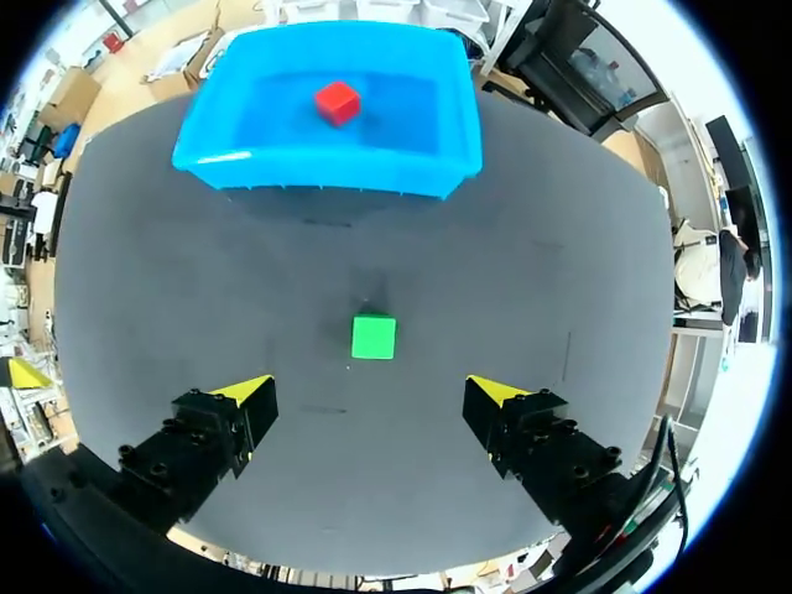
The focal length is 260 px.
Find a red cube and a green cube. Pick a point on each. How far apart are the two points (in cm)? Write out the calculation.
Red cube: pixel (337, 99), depth ≈ 17.7 cm
Green cube: pixel (373, 331), depth ≈ 17.9 cm
Gap across the image ≈ 19.2 cm
Depth gap = 17.9 - 17.7 = 0.2 cm
Straight-line distance = sqrt(gap across the image^2 + depth gap^2) = sqrt(19.2^2 + 0.2^2) = 19.2 cm
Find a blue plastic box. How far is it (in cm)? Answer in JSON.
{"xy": [254, 130], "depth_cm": 20.1}
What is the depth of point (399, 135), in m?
0.209
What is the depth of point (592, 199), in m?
0.226
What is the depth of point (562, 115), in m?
0.629
